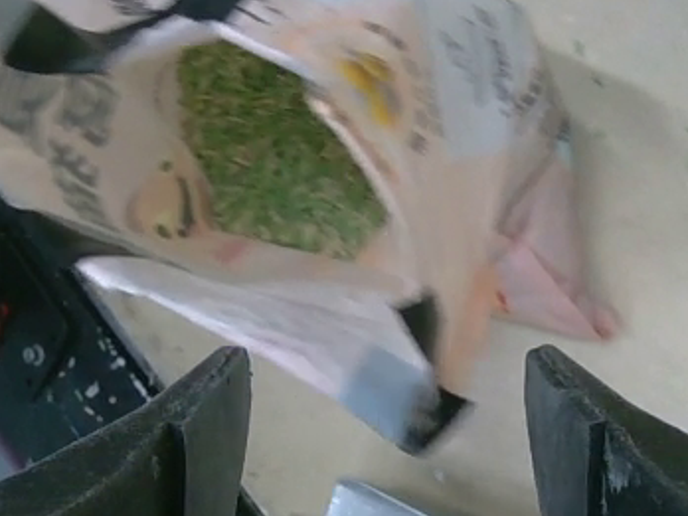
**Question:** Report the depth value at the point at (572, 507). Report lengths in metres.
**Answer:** 0.109 m

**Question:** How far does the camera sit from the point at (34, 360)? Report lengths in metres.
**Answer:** 0.514 m

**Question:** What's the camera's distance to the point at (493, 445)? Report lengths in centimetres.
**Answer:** 33.9 cm

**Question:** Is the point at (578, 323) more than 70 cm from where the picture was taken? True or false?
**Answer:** False

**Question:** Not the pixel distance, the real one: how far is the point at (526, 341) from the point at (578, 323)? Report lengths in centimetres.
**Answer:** 2.9 cm

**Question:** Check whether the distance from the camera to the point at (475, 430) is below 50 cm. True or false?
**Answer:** True

